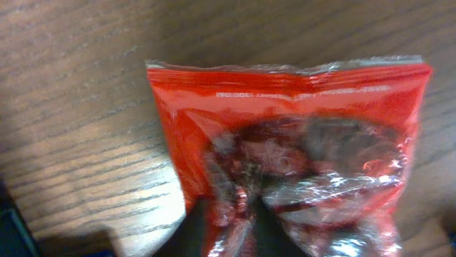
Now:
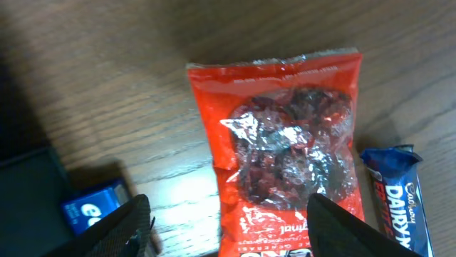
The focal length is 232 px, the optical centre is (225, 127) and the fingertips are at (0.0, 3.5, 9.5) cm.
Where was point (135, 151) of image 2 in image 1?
[131, 217]
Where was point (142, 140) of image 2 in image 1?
[140, 203]
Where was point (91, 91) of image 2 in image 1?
[72, 133]
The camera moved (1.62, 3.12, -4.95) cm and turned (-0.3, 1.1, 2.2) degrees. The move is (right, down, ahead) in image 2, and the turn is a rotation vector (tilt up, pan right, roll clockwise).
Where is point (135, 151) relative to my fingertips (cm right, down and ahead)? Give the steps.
In image 1: (131, 217)
Lens distortion: small
Without the rotation = (131, 217) rotated by (0.3, -1.1, -2.2) degrees = (130, 220)
Shift in y = 220 - 151 = 69 px
Pixels from centre = 220 - 127 = 93 px
Depth = (focal length · move down - pixels from centre · move ahead) / shift = (232 · 3.12 - 93 · (-4.95)) / 69 = (723.84 - (-460.35)) / 69 = 1184.19 / 69 = 17.2 cm
Right of the camera = (x - centre x) · depth / focal length = (135 - 225) · 17.2 / 232 = -6.7 cm
Down from the camera = (y - centre y) · depth / focal length = (151 - 127) · 17.2 / 232 = 1.8 cm
From the fingertips = (right, down, depth) - fingertips = (-6.7, 1.8, 17.2) - (0.0, 3.5, 9.5) = (-6.7, -1.7, 7.7) cm
Between the fingers? no
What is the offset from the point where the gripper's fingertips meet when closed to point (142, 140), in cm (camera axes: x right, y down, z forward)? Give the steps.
In image 1: (140, 203)
Lens distortion: small
Without the rotation = (140, 203) rotated by (0.3, -1.1, -2.2) degrees = (138, 206)
Shift in y = 206 - 140 = 66 px
Pixels from centre = 206 - 127 = 79 px
Depth = (focal length · move down - pixels from centre · move ahead) / shift = (232 · 3.12 - 79 · (-4.95)) / 66 = (723.84 - (-391.05)) / 66 = 1114.89 / 66 = 16.9 cm
Right of the camera = (x - centre x) · depth / focal length = (142 - 225) · 16.9 / 232 = -6.0 cm
Down from the camera = (y - centre y) · depth / focal length = (140 - 127) · 16.9 / 232 = 0.9 cm
From the fingertips = (right, down, depth) - fingertips = (-6.0, 0.9, 16.9) - (0.0, 3.5, 9.5) = (-6.0, -2.6, 7.4) cm
Between the fingers? no
